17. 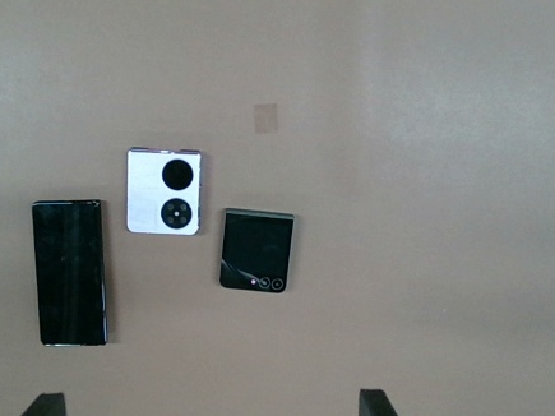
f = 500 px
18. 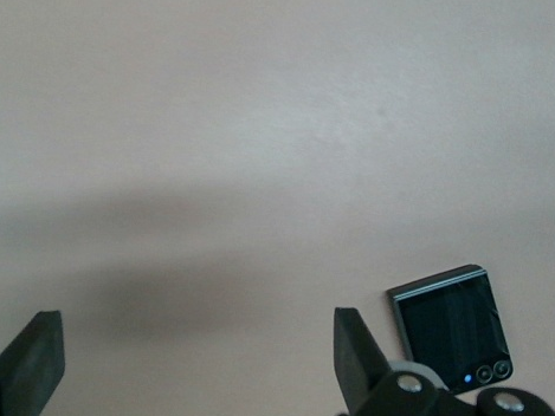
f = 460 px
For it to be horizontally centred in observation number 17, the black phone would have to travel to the right.
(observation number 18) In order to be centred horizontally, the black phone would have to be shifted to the left.
